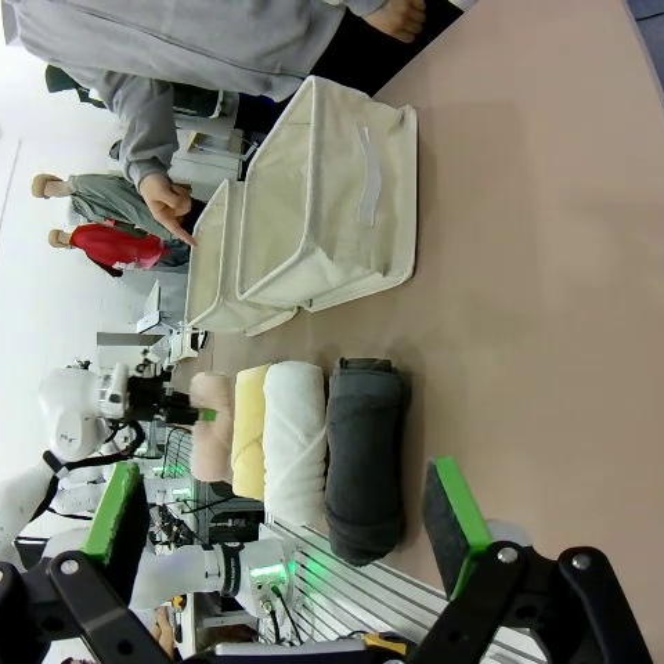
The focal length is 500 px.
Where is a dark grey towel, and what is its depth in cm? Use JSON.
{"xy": [363, 498], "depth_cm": 47.0}
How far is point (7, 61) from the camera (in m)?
3.829
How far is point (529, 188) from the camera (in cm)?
37.9
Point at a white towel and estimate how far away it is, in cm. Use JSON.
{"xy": [295, 435], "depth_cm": 64.0}
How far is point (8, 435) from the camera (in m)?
4.736
